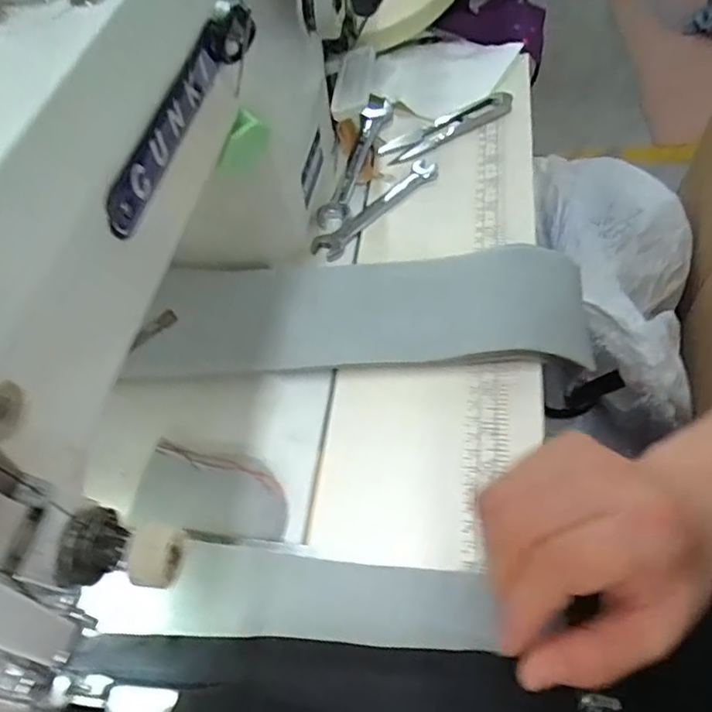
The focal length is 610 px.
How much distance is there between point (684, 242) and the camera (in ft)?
3.256

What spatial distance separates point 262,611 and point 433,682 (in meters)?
0.086

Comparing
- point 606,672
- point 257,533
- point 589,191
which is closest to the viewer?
point 606,672

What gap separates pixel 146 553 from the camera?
0.186 meters

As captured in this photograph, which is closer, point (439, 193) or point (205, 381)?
point (205, 381)

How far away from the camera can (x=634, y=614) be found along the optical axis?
23.7 cm

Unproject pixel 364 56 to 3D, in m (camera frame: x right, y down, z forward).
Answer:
(0.006, -0.211, 0.429)

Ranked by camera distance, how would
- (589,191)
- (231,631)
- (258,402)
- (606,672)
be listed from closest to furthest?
(606,672)
(231,631)
(258,402)
(589,191)

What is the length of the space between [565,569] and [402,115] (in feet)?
1.276

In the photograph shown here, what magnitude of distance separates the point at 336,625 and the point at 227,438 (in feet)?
0.391

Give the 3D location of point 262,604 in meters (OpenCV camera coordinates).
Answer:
(-0.045, 0.120, 0.294)

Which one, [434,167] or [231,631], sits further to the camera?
[434,167]

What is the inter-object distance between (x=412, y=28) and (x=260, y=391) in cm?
44.7

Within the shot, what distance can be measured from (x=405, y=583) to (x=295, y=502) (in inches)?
2.80

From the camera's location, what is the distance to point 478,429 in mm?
341

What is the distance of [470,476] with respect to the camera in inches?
12.81

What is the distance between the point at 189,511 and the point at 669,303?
3.026ft

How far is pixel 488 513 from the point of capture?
25.1 centimetres

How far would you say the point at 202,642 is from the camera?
28.0 cm

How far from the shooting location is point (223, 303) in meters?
0.422

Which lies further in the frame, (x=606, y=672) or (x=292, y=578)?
(x=292, y=578)

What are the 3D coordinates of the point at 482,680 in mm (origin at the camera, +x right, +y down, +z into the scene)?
(54, 139, 261)

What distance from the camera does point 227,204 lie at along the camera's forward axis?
357 millimetres
